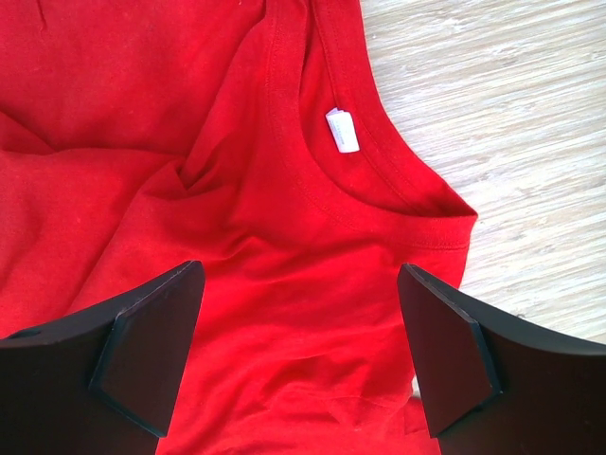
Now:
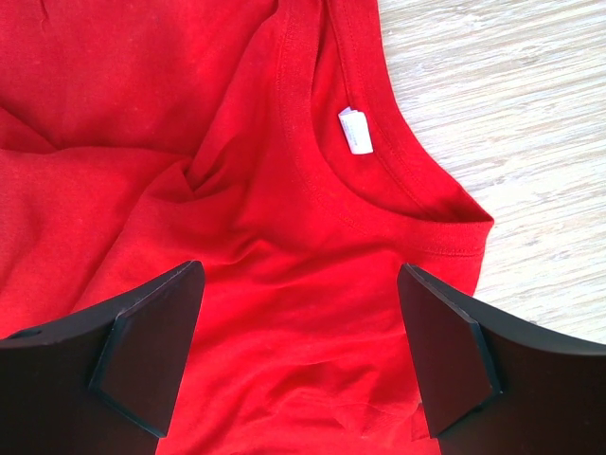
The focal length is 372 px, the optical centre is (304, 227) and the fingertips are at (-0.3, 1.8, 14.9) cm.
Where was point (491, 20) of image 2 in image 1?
[471, 23]
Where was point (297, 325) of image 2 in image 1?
[290, 319]
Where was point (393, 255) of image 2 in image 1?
[382, 250]
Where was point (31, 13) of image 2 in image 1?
[31, 22]
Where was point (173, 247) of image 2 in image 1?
[168, 244]
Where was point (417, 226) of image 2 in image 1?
[404, 221]
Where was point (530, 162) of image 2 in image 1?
[513, 159]
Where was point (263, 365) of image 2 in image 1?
[258, 359]
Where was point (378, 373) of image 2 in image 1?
[369, 366]
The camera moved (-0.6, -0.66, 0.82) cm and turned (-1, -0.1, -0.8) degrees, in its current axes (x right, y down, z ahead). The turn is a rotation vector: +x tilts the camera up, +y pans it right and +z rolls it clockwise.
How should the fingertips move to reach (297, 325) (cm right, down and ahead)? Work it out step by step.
Same point in image 1: (290, 319)
Lens distortion: small
Without the rotation = (290, 319) rotated by (1, 0.1, 0.8) degrees = (289, 312)
Parallax in y = 312 - 325 = -13 px
Pixels from centre = 312 - 227 = 85 px
Depth = (focal length * move down - pixels from centre * move ahead) / parallax = (372 * (-0.66) - 85 * 0.82) / (-13) = (-245.52 - 69.7) / (-13) = -315.22 / (-13) = 24.2 cm
Right of the camera = (x - centre x) * depth / focal length = (297 - 304) * 24.2 / 372 = -0.5 cm
Down from the camera = (y - centre y) * depth / focal length = (325 - 227) * 24.2 / 372 = 6.4 cm
From the fingertips = (right, down, depth) - fingertips = (-0.5, 6.4, 24.2) - (-0.3, 1.8, 14.9) = (-0.2, 4.6, 9.3) cm
Would closing now pinch that exact spot? no
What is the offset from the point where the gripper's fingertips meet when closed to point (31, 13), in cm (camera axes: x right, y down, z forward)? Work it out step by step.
Same point in image 1: (31, 22)
Lens distortion: small
Without the rotation = (31, 22) rotated by (1, 0.1, 0.8) degrees = (32, 10)
Parallax in y = 10 - 13 = -3 px, too small to triangulate
Estimated depth ≈ 20.4 cm
Right of the camera = (x - centre x) * depth / focal length = (31 - 304) * 20.4 / 372 = -15.0 cm
Down from the camera = (y - centre y) * depth / focal length = (13 - 227) * 20.4 / 372 = -11.7 cm
From the fingertips = (right, down, depth) - fingertips = (-15.0, -11.7, 20.4) - (-0.3, 1.8, 14.9) = (-14.7, -13.5, 5.5) cm
Would closing now pinch that exact spot? no
